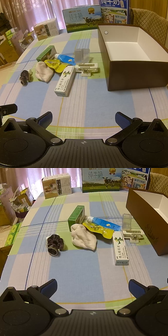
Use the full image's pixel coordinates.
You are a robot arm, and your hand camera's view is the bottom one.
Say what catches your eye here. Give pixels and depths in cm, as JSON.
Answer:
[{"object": "dark scrunchie", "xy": [55, 245], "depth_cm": 32.2}, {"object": "green box", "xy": [76, 217], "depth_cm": 37.4}, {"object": "small printed box", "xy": [57, 185], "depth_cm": 56.8}, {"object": "white ointment box", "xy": [120, 249], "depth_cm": 30.5}, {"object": "blue tube", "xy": [105, 223], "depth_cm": 41.7}, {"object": "white clip", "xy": [133, 234], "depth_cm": 34.2}]

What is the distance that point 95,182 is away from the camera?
1.958 ft

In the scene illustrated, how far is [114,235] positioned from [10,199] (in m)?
1.142

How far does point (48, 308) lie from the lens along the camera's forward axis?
63mm

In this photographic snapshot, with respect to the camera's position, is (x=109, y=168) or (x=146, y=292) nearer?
(x=146, y=292)

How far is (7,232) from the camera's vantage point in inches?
34.62

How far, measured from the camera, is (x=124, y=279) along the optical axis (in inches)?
10.73

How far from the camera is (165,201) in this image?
43.7 centimetres

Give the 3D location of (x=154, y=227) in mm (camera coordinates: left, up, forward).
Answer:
(-237, 85, 308)

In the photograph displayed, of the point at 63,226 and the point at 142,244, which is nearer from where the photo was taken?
the point at 142,244

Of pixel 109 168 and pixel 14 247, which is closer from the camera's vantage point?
pixel 14 247

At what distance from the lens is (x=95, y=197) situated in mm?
594

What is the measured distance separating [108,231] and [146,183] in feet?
1.862

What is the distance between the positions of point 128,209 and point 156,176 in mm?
531

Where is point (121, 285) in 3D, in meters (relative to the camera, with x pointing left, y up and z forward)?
(-0.096, -0.088, 0.261)

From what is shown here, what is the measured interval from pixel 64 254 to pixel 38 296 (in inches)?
10.45

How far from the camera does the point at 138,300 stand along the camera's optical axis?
0.217 feet

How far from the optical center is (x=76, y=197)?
0.598 meters
